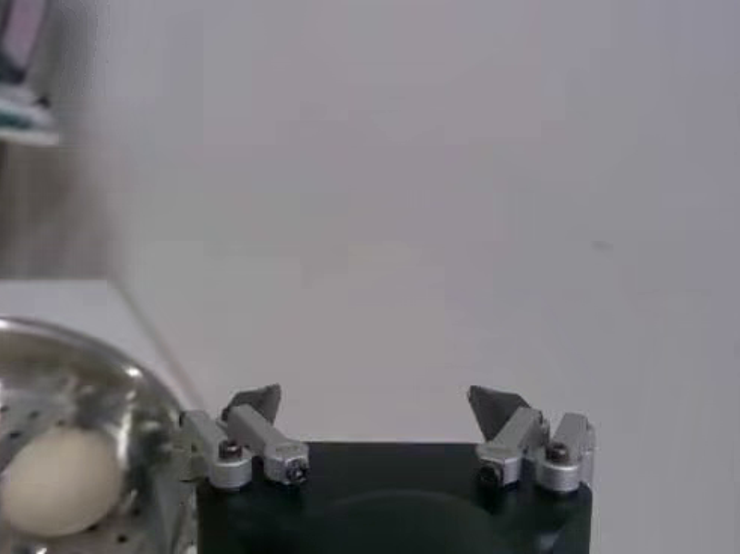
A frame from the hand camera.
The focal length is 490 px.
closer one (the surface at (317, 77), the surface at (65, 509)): the surface at (65, 509)
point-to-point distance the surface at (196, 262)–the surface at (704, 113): 620 millimeters
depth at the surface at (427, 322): 454 millimeters
